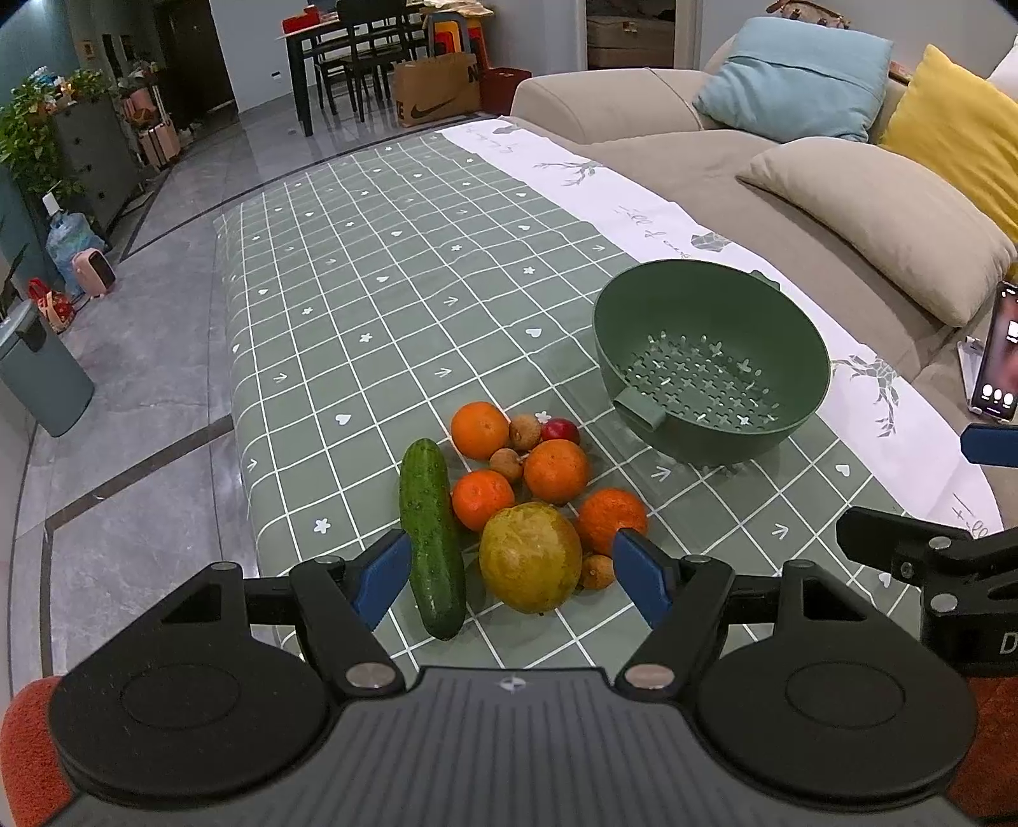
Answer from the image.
Q: Which way do you tap the green colander, right or left in this view, to close the gap between it and the cucumber?
A: left
Q: Does moving the green colander to the image centre require decreasing its x-coordinate?
A: yes
Q: Suppose someone insists the yellow-green pomelo is not closer to the camera than the green colander. Are they right or wrong?
A: wrong
Q: Zoomed in at the bottom of this image and scrolling up, which of the cucumber or the green colander comes into view first?
A: the cucumber
Q: Rotating the picture 90 degrees counterclockwise, which would sit farther left, the green colander or the cucumber?
A: the green colander
